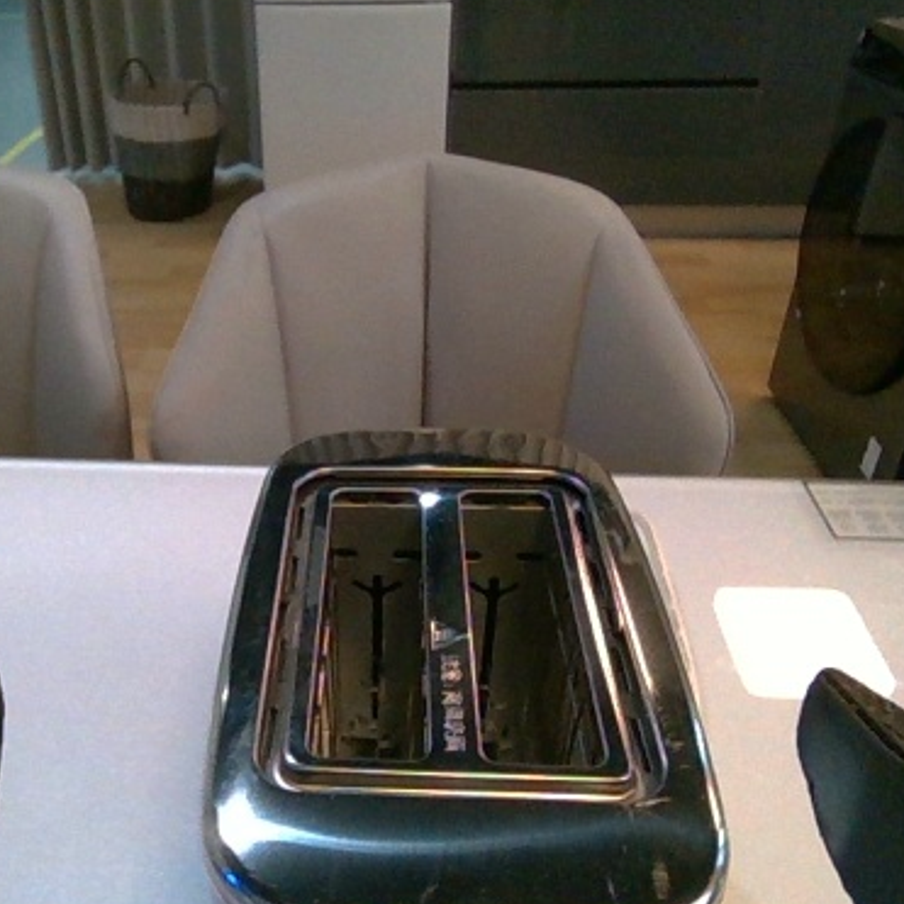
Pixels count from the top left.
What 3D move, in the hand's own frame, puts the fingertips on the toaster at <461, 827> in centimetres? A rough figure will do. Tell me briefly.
To get to the toaster at <461, 827>: 3 centimeters right, 15 centimeters down and 11 centimeters forward.

